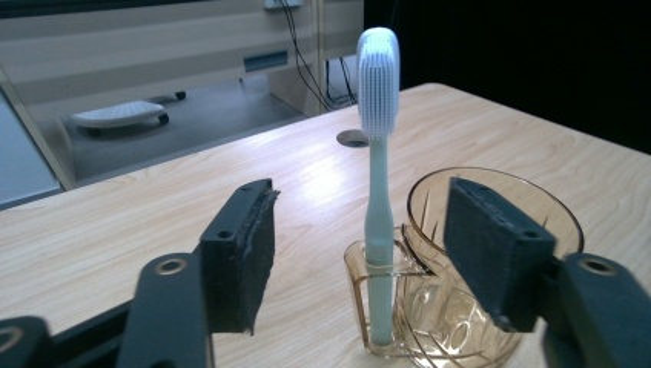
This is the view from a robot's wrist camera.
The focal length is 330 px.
I'd like to know which is nearer the camera: the toothbrush at (378, 192) or the spot at (496, 226). Answer: spot at (496, 226)
What margin of depth does the spot at (76, 95) have over the spot at (530, 279) (cm)? Just the number. Answer: 108.0
What's the spatial distance between the spot at (590, 40) and the toothbrush at (378, 192) (cm)? Just the number. Answer: 116.6
What's the depth to the spot at (412, 25) (cm)? Just the number. Answer: 142.6
Can you tell how far the spot at (591, 83) is from the camera (cm)? Just the number. Answer: 97.1
